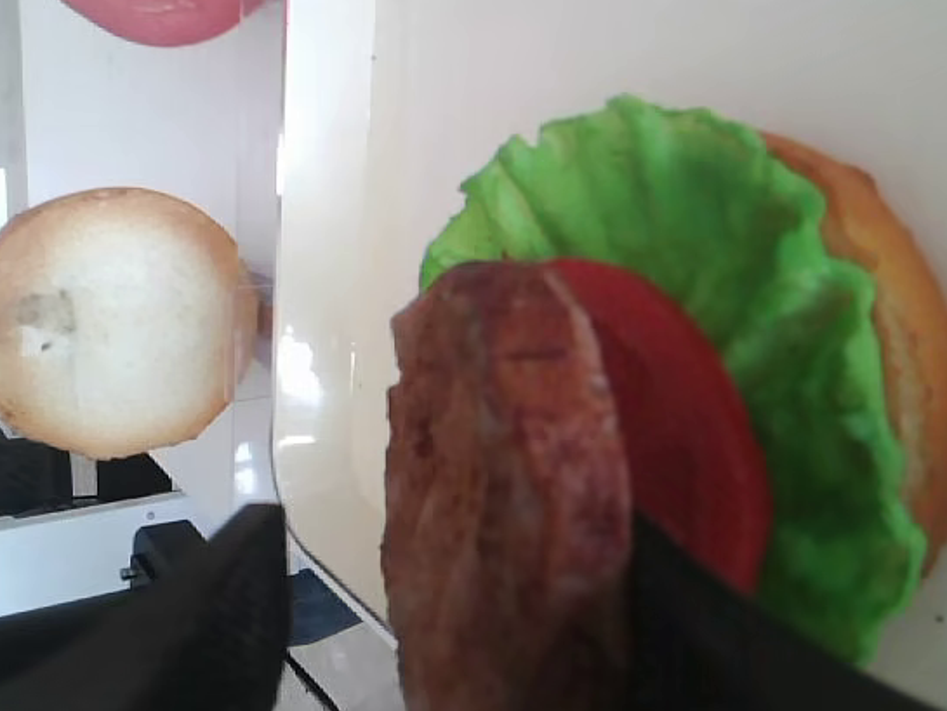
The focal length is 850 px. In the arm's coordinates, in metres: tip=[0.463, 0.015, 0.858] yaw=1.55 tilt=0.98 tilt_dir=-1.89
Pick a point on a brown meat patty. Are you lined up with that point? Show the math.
Brown meat patty: pixel (511, 536)
Where the gripper would land, going straight down: (438, 557)
Offset right in the picture ~ 0.017 m
Offset up in the picture ~ 0.008 m
Picture right, in the arm's axes = (cos(yaw), sin(yaw)) = (cos(1.55), sin(1.55)) = (0.021, 1.000)
Picture up, in the arm's axes = (-sin(yaw), cos(yaw)) = (-1.000, 0.021)
Move = offset right * picture right + offset up * picture up = 0.017 * (0.021, 1.000) + 0.008 * (-1.000, 0.021) = (-0.008, 0.017) m
Target = tip + move = (0.463, 0.015) + (-0.008, 0.017) = (0.455, 0.032) m
Length of the move = sqrt((-0.008)**2 + 0.017**2) = 0.019 m
Lined up (within 0.02 m)? 0.019 < 0.02, so yes
